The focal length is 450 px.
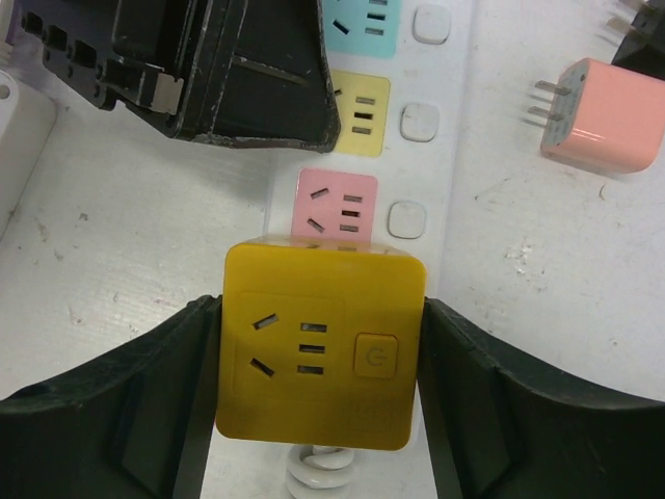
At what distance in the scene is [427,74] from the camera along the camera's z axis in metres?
0.19

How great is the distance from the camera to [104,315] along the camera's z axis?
0.22 metres

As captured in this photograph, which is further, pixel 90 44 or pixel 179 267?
pixel 179 267

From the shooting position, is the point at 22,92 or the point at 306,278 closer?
the point at 306,278

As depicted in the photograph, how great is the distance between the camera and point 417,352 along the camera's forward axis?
0.429ft

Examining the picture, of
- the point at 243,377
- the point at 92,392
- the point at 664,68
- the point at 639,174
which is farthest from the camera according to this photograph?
the point at 639,174

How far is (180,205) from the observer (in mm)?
217

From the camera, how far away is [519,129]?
8.90 inches

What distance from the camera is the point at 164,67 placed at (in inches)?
4.36

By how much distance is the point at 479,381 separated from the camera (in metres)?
0.08

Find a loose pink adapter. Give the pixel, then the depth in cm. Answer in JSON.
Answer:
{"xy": [609, 115], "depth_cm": 20.0}

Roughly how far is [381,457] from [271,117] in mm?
174

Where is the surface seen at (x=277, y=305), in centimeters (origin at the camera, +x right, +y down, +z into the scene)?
(-1.6, 1.6, 12.9)

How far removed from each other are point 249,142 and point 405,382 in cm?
8.7

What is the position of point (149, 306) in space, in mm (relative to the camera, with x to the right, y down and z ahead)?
(-89, 28, 218)

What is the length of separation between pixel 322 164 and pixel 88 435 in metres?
0.14

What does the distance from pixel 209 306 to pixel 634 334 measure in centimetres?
22.2

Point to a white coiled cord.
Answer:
(325, 477)

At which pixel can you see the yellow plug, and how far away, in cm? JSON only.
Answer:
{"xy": [320, 406], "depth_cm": 13.2}

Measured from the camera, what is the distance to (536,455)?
0.06m
